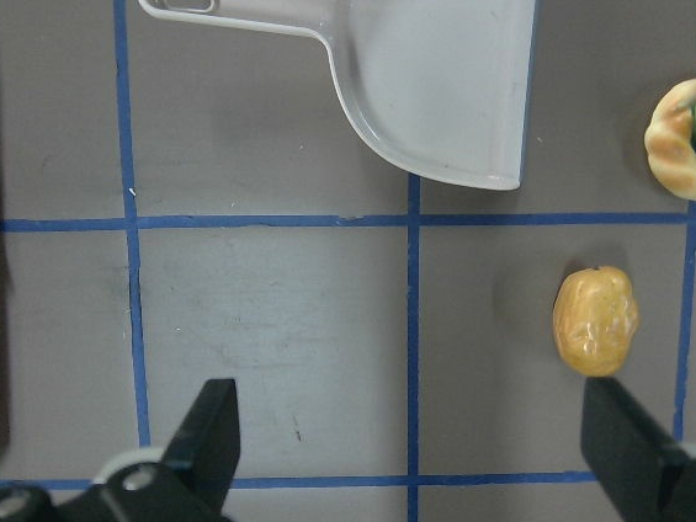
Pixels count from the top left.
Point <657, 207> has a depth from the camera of 481mm.
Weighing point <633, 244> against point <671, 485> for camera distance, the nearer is point <671, 485>.
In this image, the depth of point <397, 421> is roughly 514mm.
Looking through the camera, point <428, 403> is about 511mm away.
